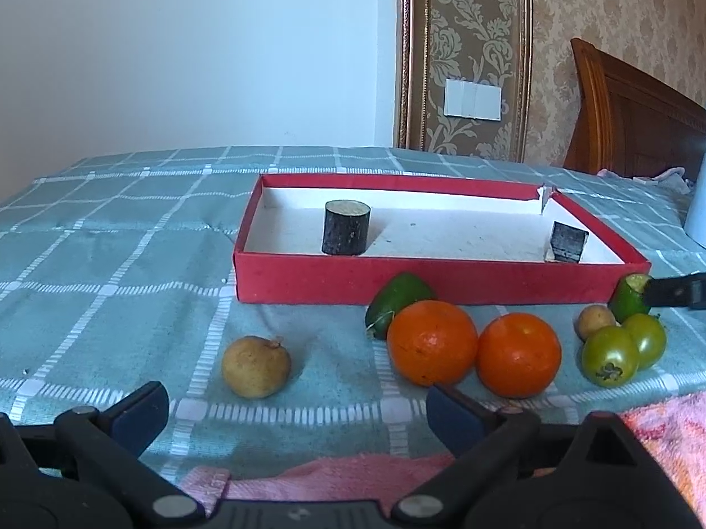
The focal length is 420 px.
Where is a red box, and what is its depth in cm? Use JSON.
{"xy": [439, 283], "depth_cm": 24.4}
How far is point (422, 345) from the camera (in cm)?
17.9
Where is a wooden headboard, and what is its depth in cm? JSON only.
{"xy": [637, 114], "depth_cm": 97.7}
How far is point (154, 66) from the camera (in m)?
0.78
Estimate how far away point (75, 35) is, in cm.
70.0
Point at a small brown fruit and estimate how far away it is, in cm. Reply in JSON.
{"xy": [255, 366], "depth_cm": 17.9}
